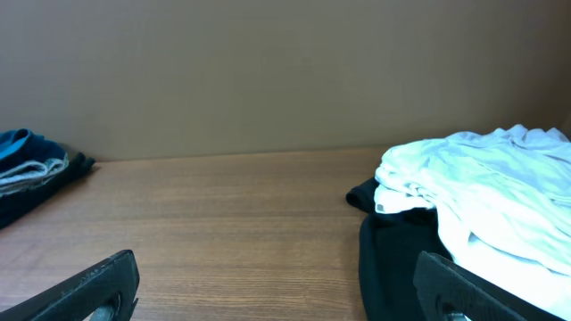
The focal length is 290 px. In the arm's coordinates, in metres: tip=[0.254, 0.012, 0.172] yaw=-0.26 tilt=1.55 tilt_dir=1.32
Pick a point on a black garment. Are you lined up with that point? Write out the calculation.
Black garment: pixel (399, 234)
Spot straight below the gripper: below the picture
Gap right in the picture ≈ 0.119 m
Gap up in the picture ≈ 0.195 m
Picture right, in the arm's axes = (cos(yaw), sin(yaw)) = (cos(-0.26), sin(-0.26)) = (0.966, -0.257)
Picture up, in the arm's axes = (-sin(yaw), cos(yaw)) = (0.257, 0.966)
Move = gap right * picture right + gap up * picture up = 0.119 * (0.966, -0.257) + 0.195 * (0.257, 0.966) = (0.165, 0.158) m
New position = tip + move = (0.254, 0.012) + (0.165, 0.158) = (0.419, 0.170) m
Length of the move = sqrt(0.165^2 + 0.158^2) = 0.228 m
Lined up (within 0.02 m)? 0.228 >= 0.02, so no
